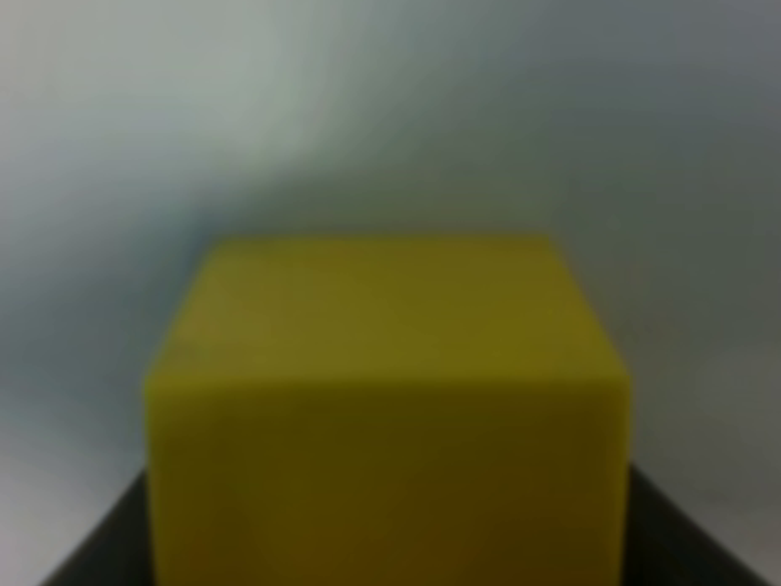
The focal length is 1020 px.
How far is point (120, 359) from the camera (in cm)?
12.8
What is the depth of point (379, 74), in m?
0.116
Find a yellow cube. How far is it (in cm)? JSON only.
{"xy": [384, 443], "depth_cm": 9.1}
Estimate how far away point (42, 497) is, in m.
0.105
